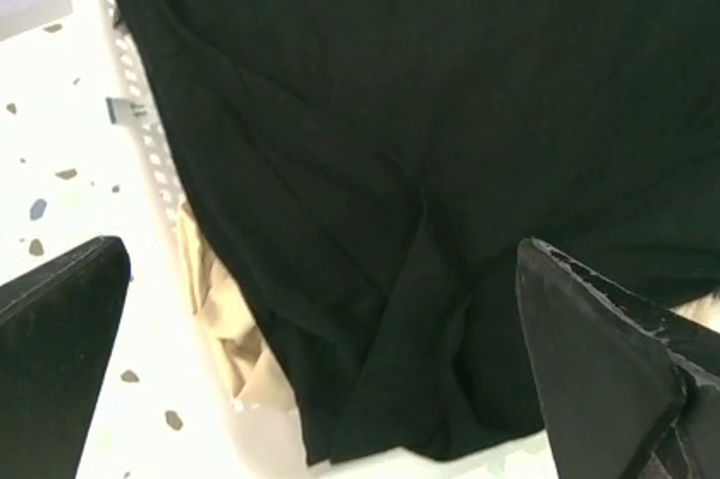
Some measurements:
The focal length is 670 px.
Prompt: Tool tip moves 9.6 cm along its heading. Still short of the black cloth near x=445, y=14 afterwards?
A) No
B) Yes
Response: B

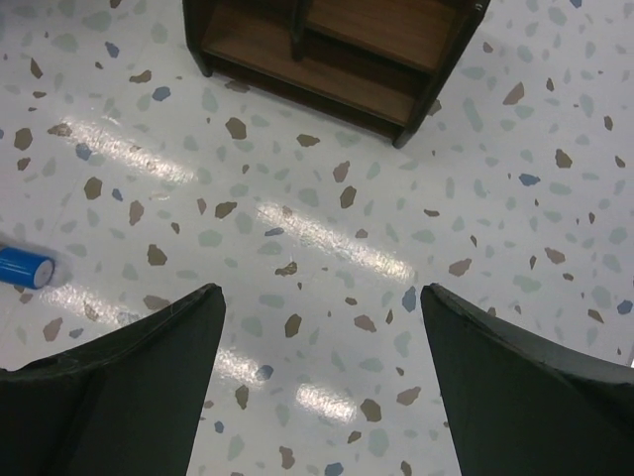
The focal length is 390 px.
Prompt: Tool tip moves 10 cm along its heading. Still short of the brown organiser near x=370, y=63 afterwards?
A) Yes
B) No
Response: A

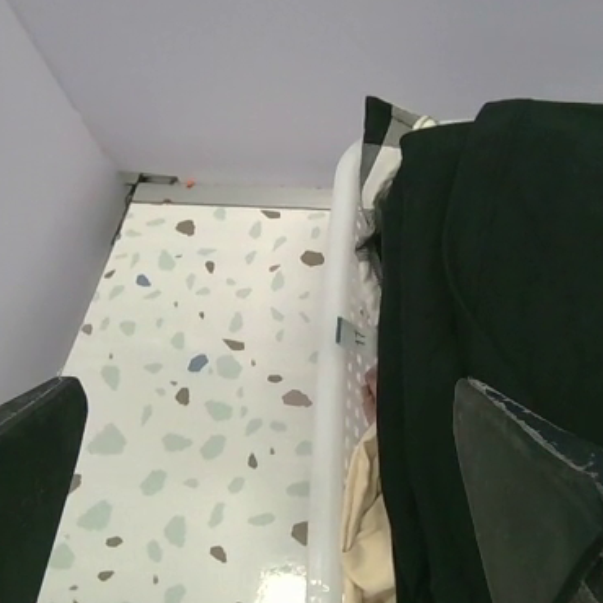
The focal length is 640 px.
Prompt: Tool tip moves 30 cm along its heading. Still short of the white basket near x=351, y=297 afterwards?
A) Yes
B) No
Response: B

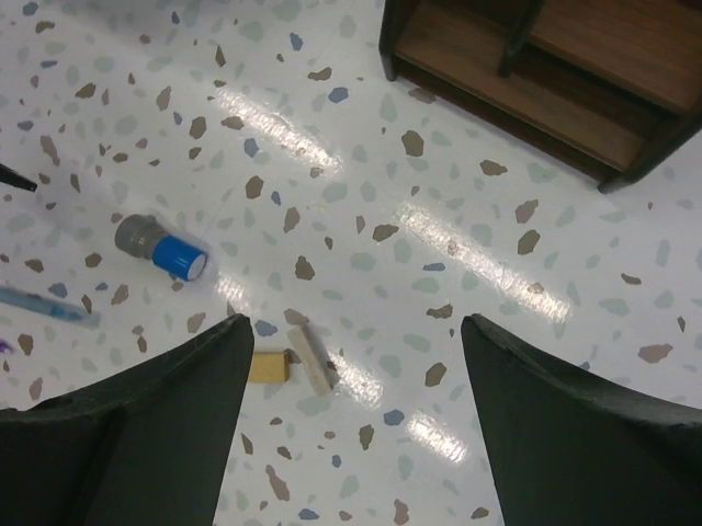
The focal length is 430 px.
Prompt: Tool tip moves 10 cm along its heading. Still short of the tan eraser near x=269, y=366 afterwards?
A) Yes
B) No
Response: B

